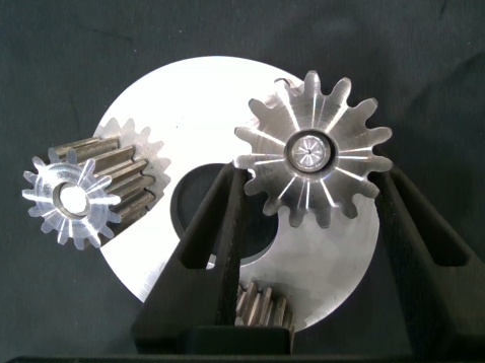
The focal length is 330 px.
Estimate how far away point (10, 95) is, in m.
0.155
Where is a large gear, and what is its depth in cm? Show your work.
Position in the image: (310, 161)
Endpoints: (282, 90), (345, 215)
Apparent span = sqrt((345 - 282)^2 + (215 - 90)^2) = 140 px
True span ≈ 4.4 cm
Distance = focal length * true span / apparent span = 330 * 4.4 / 140 = 10.4 cm
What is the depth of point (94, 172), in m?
0.127
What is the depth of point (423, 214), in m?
0.091
